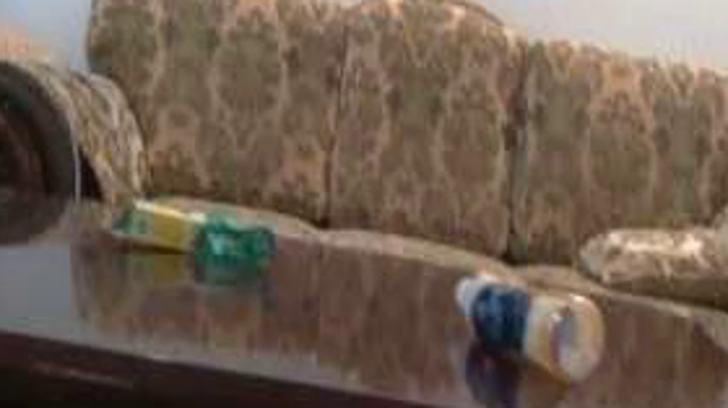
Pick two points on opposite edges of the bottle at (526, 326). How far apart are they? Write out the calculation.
True span ~ 6.7 cm
Edges: (515, 354), (542, 292)
Span in the image = sqrt((542 - 515)**2 + (354 - 292)**2) = 68 px
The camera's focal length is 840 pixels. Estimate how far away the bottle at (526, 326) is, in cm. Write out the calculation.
Distance = focal length * true span / span in the image = 840 * 6.7 / 68 = 82.8 cm
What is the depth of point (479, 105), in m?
2.53
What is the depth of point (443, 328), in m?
0.97
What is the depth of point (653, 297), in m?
2.04
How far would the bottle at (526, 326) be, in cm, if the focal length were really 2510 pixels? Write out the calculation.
Distance = focal length * true span / span in the image = 2510 * 6.7 / 68 = 247.3 cm
